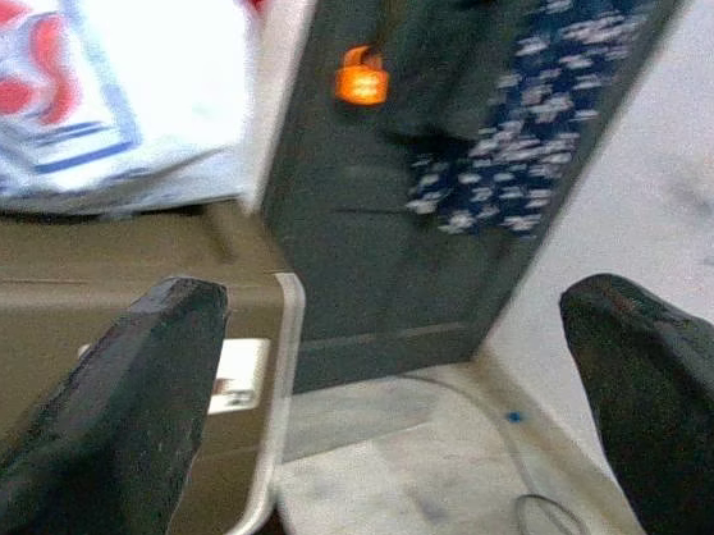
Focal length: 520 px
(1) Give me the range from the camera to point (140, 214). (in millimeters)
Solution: 371
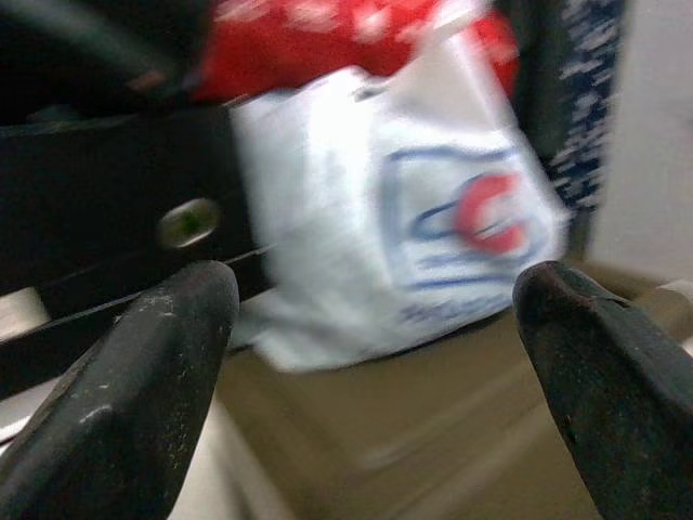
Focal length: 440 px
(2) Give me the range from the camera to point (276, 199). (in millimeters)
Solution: 300
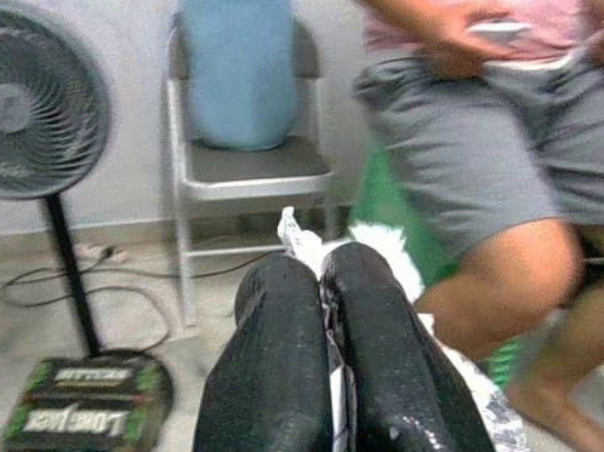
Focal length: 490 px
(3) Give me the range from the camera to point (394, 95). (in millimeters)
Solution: 761
